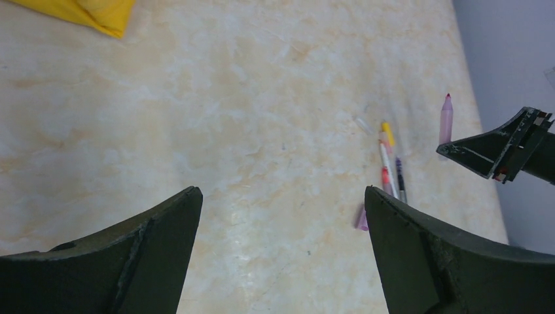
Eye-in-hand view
1. To line up with the lilac pen at 446,122, should the gripper head left or head right?
a) left b) right
b) right
2. In the direction the gripper is pointing, would moving 150 millimetres take the fingertips beyond the yellow cap at 386,129?
a) Yes b) No
b) No
3. For the lilac pen at 446,122 to reach the location of the yellow cap at 386,129, what distances along the camera's left/right, up/down and forward/back are needed?
a) right by 67 millimetres, down by 4 millimetres, forward by 66 millimetres b) left by 67 millimetres, down by 4 millimetres, forward by 66 millimetres
b) left by 67 millimetres, down by 4 millimetres, forward by 66 millimetres
